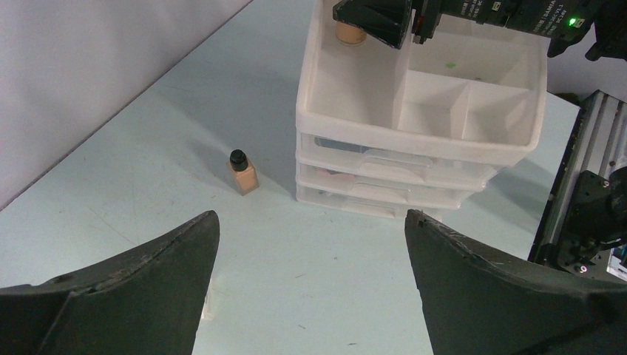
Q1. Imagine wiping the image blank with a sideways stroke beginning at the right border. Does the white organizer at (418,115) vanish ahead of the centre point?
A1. Yes

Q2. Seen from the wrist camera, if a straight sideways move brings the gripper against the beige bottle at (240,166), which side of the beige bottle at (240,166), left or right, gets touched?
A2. Right

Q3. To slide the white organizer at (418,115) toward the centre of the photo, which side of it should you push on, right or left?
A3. Right

